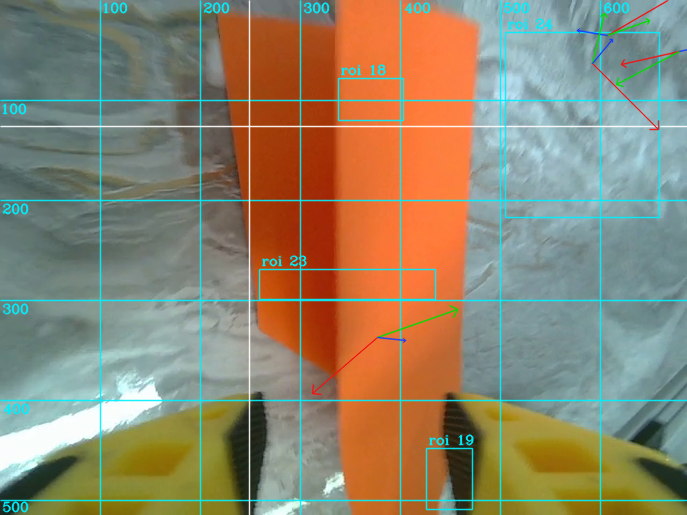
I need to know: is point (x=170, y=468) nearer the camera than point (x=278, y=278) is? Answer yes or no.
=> yes
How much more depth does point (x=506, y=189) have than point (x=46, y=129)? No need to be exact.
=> around 113 millimetres
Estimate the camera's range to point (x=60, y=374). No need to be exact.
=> around 109 millimetres
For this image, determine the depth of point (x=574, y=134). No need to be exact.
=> around 242 millimetres
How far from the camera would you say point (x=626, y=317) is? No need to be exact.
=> around 340 millimetres
